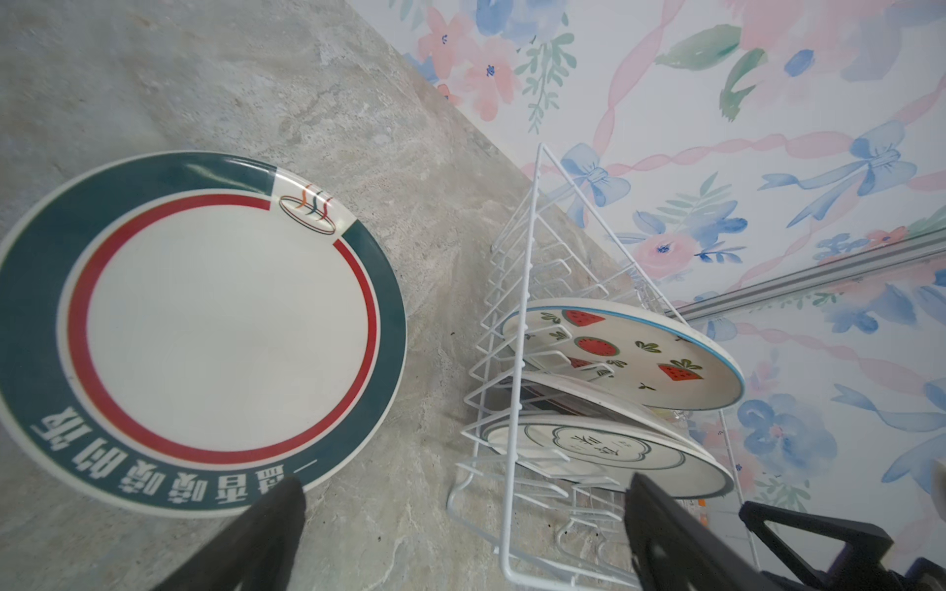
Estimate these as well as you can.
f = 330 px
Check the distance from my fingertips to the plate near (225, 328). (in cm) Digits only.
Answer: 17.7
